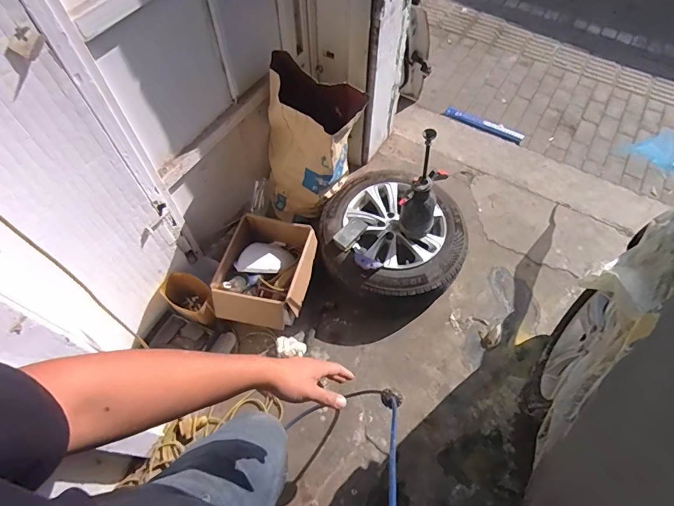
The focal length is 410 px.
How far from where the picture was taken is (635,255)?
1.05 metres

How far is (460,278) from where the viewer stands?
1783mm

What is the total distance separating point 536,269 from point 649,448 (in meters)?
1.18

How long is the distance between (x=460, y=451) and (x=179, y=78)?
1.52m

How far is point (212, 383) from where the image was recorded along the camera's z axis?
493mm

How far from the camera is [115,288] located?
4.329 ft

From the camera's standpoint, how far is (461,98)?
7.900 ft

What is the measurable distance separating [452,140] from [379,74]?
66.2cm

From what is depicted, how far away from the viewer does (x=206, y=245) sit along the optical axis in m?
1.73

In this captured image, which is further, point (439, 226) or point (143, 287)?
point (439, 226)

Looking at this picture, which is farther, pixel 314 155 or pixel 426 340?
pixel 426 340

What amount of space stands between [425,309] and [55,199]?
128.8 cm

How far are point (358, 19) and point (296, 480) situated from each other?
5.421ft

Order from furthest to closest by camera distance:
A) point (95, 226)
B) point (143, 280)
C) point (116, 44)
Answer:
point (143, 280) > point (95, 226) > point (116, 44)

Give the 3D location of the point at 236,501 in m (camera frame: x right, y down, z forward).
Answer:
(-0.152, 0.376, 0.622)

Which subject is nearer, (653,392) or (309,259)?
(653,392)

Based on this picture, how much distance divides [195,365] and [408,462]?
1137mm

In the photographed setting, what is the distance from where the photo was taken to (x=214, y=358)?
50.9cm

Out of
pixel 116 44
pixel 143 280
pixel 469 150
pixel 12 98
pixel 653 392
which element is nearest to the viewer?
pixel 653 392

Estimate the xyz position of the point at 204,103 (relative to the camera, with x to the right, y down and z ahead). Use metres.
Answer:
(-0.422, -0.476, 1.307)

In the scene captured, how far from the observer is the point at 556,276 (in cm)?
173.8

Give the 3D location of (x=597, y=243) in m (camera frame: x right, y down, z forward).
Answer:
(1.155, -0.040, 1.817)

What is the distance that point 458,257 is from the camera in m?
1.58
